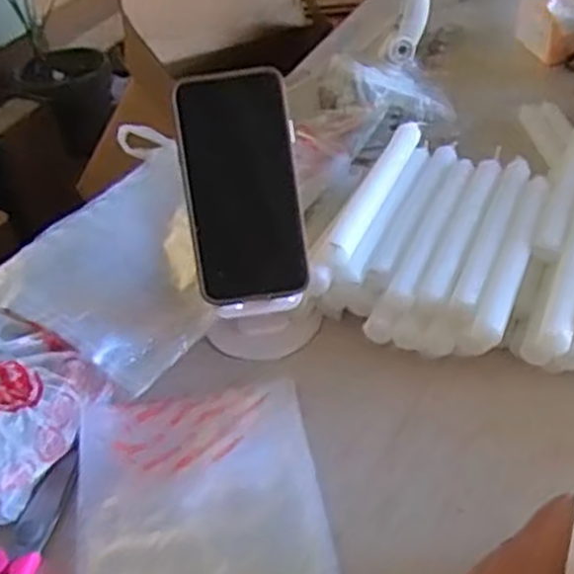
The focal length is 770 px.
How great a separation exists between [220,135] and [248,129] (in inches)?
0.81

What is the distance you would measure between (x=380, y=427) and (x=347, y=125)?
0.39 m

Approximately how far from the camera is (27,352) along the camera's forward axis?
538 millimetres

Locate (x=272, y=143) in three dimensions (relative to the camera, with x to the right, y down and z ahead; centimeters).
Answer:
(-1.0, -10.3, 57.5)

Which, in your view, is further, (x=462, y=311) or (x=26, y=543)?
(x=462, y=311)

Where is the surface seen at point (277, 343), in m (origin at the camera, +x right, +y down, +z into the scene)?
(-0.008, 0.046, 0.619)

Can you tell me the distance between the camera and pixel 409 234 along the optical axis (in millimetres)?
617

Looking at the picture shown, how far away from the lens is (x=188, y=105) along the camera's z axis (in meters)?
0.58

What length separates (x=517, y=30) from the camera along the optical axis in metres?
1.03

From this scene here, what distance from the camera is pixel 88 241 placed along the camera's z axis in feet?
2.06

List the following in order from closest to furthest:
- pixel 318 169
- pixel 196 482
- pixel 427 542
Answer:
pixel 427 542
pixel 196 482
pixel 318 169

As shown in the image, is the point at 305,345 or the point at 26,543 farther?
the point at 305,345

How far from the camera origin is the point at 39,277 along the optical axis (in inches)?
22.85

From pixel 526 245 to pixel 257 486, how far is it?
0.28m

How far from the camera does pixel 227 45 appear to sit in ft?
4.28

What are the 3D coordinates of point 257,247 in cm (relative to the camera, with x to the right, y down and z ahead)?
(-2.1, -2.8, 57.0)

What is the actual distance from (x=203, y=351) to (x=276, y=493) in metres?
0.15

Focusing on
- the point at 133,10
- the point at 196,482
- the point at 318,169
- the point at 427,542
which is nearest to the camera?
the point at 427,542

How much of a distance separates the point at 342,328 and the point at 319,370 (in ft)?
0.18

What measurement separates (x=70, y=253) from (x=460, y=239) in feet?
1.00

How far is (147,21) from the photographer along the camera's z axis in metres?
1.17

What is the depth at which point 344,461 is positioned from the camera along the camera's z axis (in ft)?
1.67

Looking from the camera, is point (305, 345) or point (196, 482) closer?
point (196, 482)
